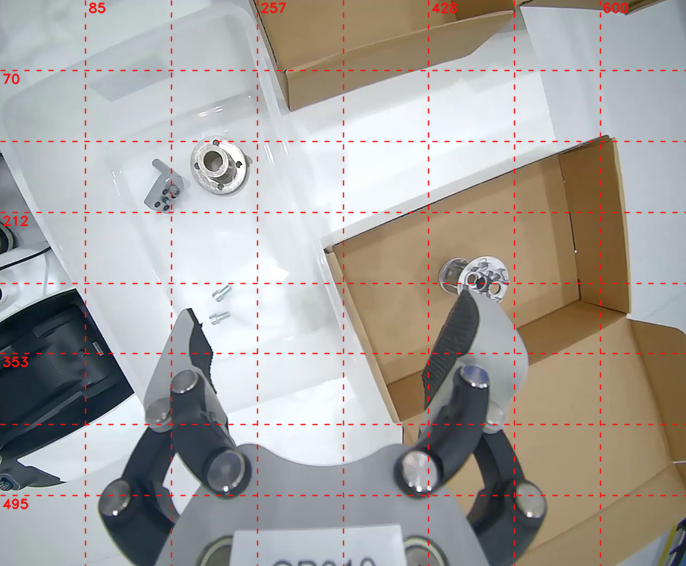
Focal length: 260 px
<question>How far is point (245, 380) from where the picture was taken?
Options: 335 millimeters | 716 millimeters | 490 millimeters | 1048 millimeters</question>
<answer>335 millimeters</answer>
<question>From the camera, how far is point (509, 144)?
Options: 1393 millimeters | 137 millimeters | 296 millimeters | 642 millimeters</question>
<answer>296 millimeters</answer>
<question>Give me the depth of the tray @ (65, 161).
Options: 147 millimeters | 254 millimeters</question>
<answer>254 millimeters</answer>
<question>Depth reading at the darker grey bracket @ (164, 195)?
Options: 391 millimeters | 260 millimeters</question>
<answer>260 millimeters</answer>
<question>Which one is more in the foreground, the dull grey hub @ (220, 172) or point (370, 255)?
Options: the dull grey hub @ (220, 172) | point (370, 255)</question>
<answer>the dull grey hub @ (220, 172)</answer>
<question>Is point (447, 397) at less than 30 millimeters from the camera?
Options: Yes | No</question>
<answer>No</answer>
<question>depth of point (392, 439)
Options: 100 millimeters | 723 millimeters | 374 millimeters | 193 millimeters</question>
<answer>374 millimeters</answer>
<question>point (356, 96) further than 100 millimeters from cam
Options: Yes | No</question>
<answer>Yes</answer>
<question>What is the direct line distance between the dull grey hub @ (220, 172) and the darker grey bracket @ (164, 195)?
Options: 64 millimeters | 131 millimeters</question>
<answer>64 millimeters</answer>
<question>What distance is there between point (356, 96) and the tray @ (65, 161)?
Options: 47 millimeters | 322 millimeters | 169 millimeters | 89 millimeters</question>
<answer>322 millimeters</answer>
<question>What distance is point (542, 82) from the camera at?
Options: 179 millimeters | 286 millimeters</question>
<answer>286 millimeters</answer>
